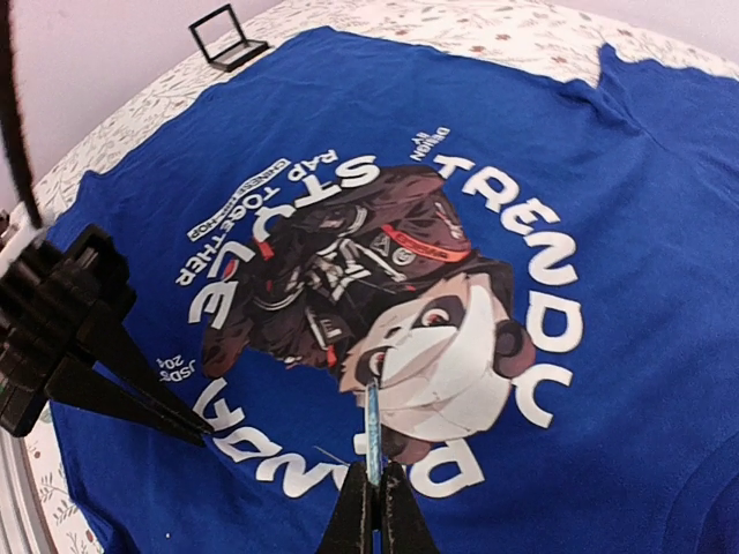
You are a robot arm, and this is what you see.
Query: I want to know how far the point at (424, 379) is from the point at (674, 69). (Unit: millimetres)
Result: 364 millimetres
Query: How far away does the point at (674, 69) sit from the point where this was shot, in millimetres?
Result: 257 millimetres
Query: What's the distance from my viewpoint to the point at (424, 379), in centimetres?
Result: 16.8 centimetres
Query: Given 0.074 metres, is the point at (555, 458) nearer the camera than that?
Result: No
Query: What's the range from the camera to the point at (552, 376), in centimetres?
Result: 15.3 centimetres
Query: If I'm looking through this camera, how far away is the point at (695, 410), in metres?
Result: 0.123 metres
